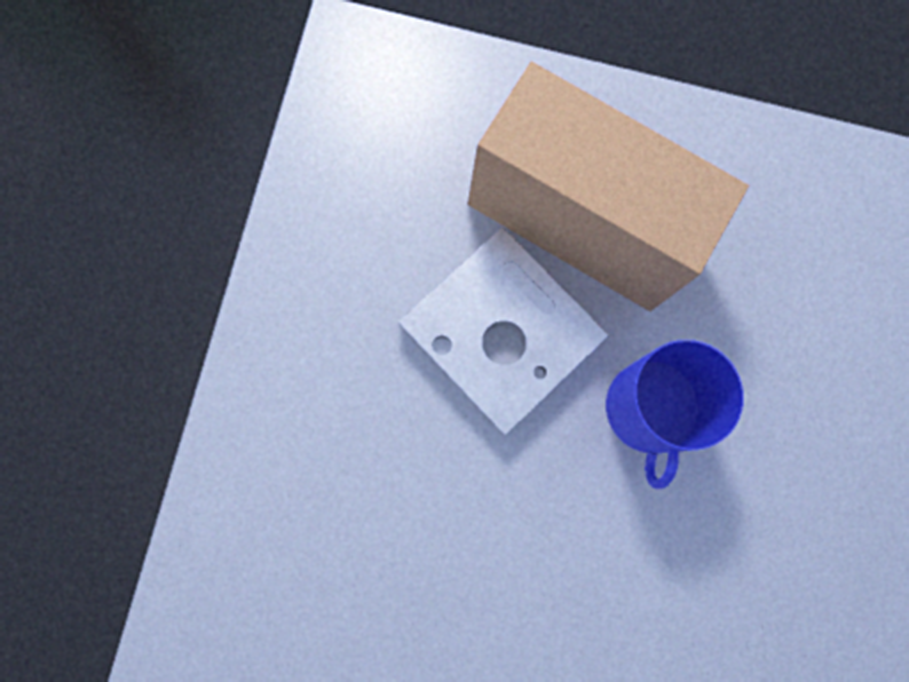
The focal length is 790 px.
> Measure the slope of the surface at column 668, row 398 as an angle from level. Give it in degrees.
0 deg
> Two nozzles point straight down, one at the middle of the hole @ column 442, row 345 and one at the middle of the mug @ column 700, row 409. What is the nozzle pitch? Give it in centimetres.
21.9 cm
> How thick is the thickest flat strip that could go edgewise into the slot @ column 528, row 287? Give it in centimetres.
1.7 cm
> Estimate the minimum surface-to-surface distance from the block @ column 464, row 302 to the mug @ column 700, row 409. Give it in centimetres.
3.5 cm
